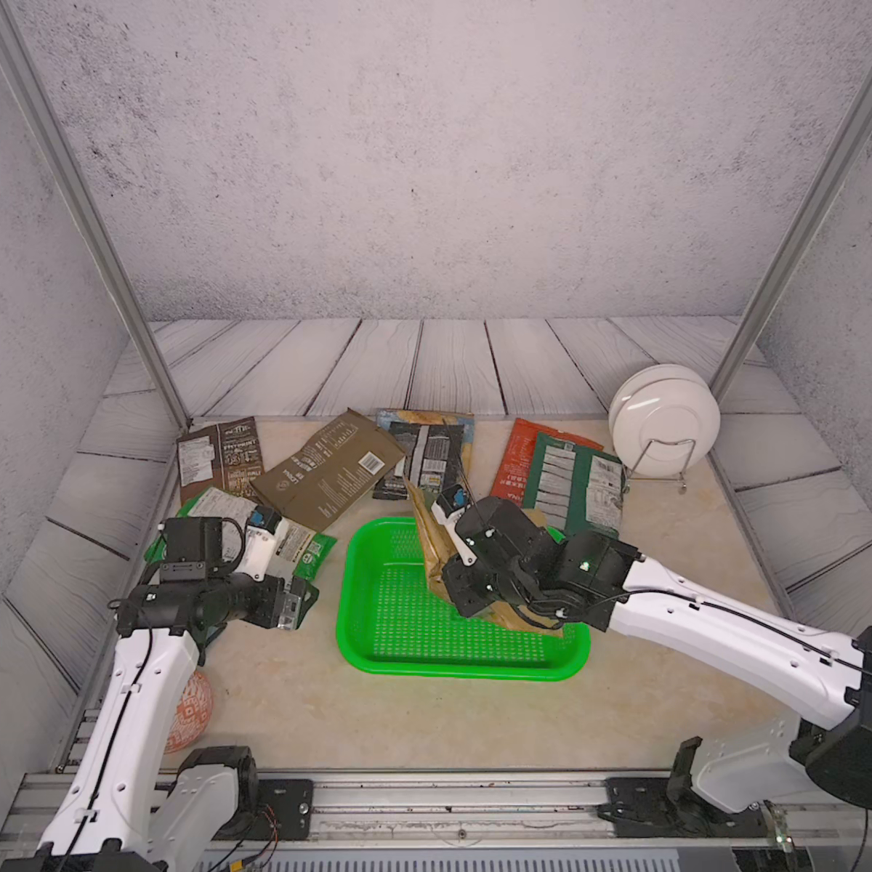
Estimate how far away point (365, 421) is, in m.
1.170
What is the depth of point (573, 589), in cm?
49.6
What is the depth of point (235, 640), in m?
0.915
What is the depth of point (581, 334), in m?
1.098
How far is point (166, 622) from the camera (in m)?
0.520
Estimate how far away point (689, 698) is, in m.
0.841
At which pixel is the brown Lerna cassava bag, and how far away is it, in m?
(316, 482), 1.084 m
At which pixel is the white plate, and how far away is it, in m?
(665, 419), 1.023 m
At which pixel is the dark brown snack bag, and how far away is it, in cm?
(216, 454), 115.1 cm
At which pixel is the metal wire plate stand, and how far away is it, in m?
(683, 479), 1.093 m
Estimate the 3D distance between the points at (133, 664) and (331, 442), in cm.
68.2
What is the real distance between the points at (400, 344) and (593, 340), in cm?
39.0
